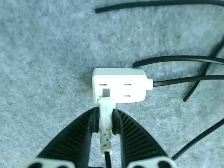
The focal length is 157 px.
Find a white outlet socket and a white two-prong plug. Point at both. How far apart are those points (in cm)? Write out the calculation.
White outlet socket: at (120, 85), depth ≈ 14.1 cm
White two-prong plug: at (105, 117), depth ≈ 12.3 cm
Offset across the image ≈ 2.7 cm
Depth offset = 14.1 - 12.3 = 1.8 cm
Straight-line distance = √(offset across the image² + depth offset²) = √(2.7² + 1.8²) = 3.2 cm
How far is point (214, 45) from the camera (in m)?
0.142
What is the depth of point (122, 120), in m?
0.113
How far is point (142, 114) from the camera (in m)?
0.180
